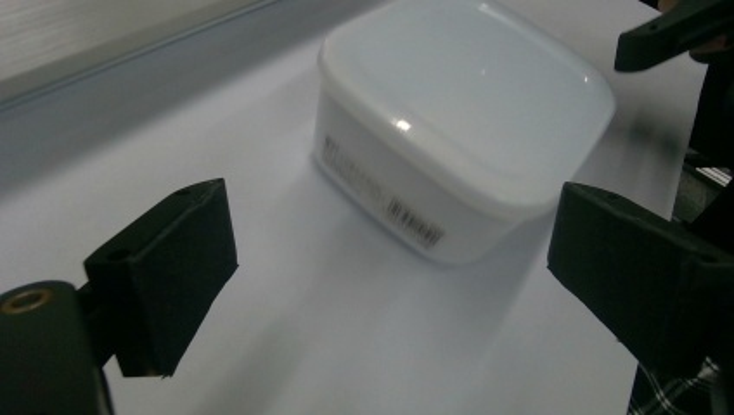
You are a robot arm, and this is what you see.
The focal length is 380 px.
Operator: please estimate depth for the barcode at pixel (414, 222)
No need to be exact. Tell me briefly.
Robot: I'd say 168 mm.
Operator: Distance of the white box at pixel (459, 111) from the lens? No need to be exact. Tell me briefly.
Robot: 153 mm.
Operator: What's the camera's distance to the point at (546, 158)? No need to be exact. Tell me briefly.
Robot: Roughly 150 mm from the viewpoint.
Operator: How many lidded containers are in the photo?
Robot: There is one lidded container.
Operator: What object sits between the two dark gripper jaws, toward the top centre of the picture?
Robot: A white lidded container
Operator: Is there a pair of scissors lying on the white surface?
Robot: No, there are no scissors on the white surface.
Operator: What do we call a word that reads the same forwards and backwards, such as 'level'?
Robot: It is called a palindrome.
